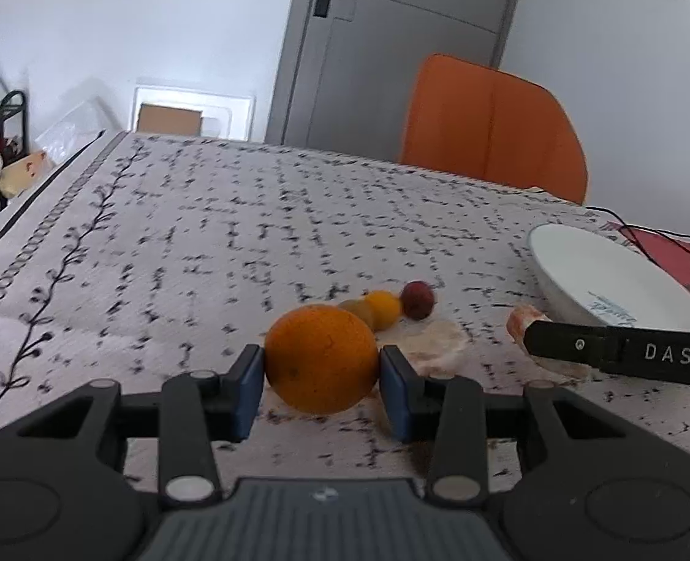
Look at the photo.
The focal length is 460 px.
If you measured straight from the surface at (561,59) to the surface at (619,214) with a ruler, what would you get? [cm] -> 60.4 cm.
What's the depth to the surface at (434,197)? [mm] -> 488 mm.
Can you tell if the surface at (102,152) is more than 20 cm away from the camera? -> Yes.
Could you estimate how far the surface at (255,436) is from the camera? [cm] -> 19.1 cm.
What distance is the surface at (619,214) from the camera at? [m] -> 1.100 m.
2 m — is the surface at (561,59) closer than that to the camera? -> Yes.
